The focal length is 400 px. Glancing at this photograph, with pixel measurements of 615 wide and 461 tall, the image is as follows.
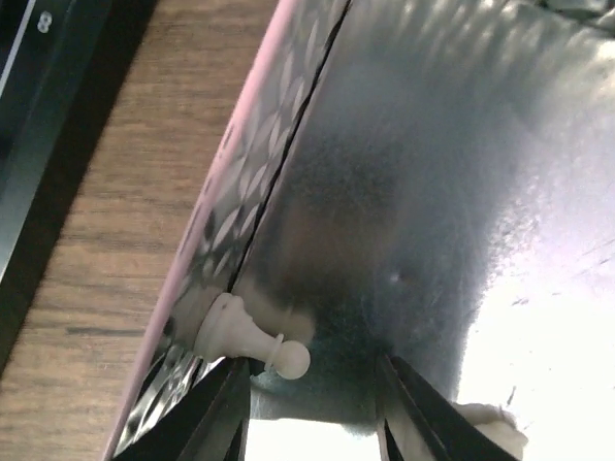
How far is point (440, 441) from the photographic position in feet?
0.19

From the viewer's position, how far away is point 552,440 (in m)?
0.10

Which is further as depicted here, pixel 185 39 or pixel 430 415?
pixel 185 39

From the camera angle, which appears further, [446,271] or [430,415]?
[446,271]

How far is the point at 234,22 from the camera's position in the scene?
3.78 inches

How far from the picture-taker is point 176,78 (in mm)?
99

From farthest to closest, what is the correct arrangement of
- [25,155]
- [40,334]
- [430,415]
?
[40,334]
[25,155]
[430,415]

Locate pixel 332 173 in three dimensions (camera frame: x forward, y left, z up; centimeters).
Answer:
(9.5, -0.6, 1.3)

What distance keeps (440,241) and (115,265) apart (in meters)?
0.08

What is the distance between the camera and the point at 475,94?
0.09m

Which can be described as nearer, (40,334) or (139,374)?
(139,374)

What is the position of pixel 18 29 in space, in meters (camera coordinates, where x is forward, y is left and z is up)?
(0.084, 0.061, 0.042)

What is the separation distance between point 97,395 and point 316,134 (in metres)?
0.09

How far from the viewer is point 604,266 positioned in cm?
9.2

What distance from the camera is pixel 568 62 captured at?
89 millimetres

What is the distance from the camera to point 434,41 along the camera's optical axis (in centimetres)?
9.1

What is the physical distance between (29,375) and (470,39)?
14.4cm

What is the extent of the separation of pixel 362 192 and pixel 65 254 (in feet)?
0.26

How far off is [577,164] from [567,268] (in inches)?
0.95

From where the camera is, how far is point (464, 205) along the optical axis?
9.4 centimetres

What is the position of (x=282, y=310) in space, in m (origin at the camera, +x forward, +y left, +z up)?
(0.100, 0.006, -0.020)

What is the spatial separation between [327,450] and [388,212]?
0.205 feet

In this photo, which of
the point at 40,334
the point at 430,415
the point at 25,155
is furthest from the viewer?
the point at 40,334
